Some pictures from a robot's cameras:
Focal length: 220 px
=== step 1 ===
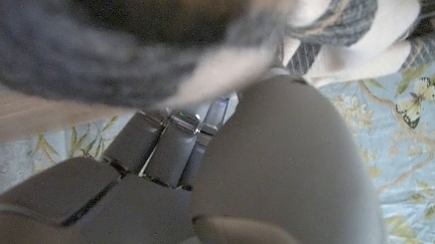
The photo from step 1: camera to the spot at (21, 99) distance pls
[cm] 26.0 cm
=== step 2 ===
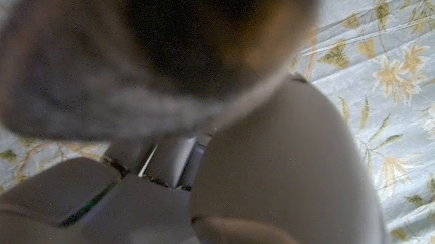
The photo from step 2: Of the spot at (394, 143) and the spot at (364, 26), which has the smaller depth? the spot at (364, 26)
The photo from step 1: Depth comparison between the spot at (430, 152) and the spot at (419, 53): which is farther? the spot at (430, 152)
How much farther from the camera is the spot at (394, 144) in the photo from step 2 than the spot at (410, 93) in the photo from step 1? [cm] 6.5 cm
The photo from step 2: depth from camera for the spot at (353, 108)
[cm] 43.6 cm
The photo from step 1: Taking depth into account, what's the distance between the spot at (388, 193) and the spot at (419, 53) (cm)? 24.1 cm
